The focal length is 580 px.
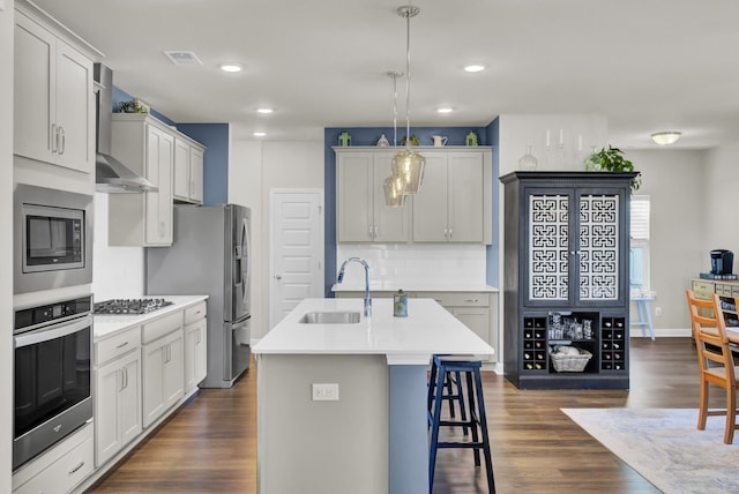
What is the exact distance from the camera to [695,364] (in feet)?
21.1

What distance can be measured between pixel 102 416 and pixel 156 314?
3.08 feet

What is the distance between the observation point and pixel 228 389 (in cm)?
538

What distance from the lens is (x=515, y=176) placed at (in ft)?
17.9

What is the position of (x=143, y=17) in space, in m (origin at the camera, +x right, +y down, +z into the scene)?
(-1.32, -1.34, 3.37)

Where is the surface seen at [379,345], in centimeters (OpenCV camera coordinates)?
(5, 46, 270)

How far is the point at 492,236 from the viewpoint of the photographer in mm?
6234

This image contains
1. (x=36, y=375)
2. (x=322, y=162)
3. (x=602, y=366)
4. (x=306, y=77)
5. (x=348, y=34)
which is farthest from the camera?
(x=322, y=162)

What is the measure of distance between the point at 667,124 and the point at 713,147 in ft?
6.64

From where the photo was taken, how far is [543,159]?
19.4 ft

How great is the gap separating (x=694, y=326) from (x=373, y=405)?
2575 millimetres

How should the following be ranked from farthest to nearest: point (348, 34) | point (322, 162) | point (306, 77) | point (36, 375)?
1. point (322, 162)
2. point (306, 77)
3. point (348, 34)
4. point (36, 375)

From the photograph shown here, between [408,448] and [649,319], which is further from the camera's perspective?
[649,319]

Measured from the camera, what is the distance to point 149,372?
393 centimetres

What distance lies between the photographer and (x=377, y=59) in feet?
13.5

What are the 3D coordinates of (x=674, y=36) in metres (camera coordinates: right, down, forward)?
(1.95, -1.34, 3.68)

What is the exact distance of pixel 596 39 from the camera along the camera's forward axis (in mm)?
3748

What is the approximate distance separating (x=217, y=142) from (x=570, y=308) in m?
3.99

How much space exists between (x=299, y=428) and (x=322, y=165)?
16.2 feet

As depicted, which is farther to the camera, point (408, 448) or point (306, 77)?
point (306, 77)

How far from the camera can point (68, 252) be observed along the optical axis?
279cm

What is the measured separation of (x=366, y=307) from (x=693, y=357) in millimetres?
4926

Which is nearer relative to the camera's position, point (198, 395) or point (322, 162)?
point (198, 395)
